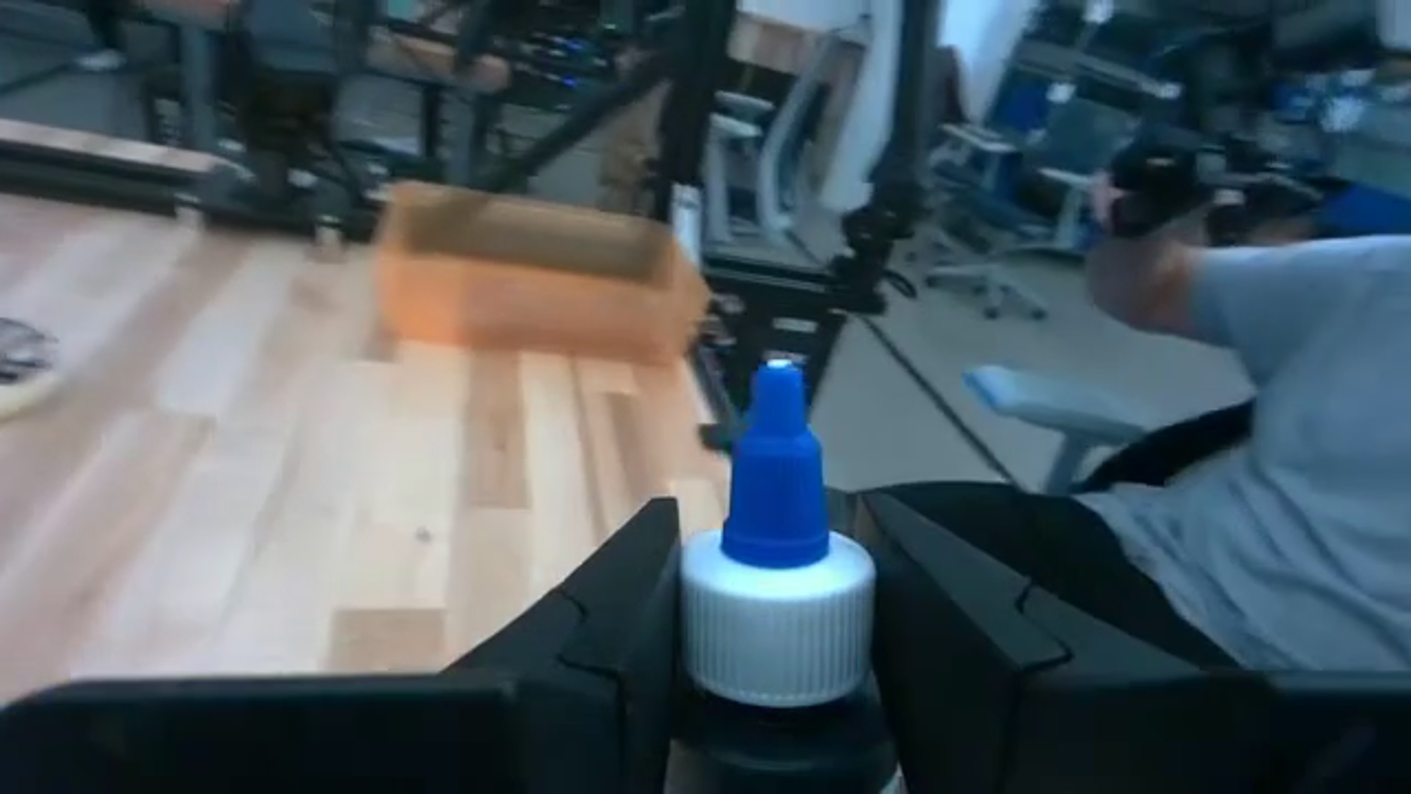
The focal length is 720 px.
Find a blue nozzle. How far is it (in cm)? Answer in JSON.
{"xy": [777, 526], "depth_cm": 8.9}
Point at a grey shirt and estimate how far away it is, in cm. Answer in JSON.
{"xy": [1271, 539], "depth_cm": 69.8}
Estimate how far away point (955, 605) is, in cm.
7.2
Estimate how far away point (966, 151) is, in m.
4.290
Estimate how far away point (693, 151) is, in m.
0.698
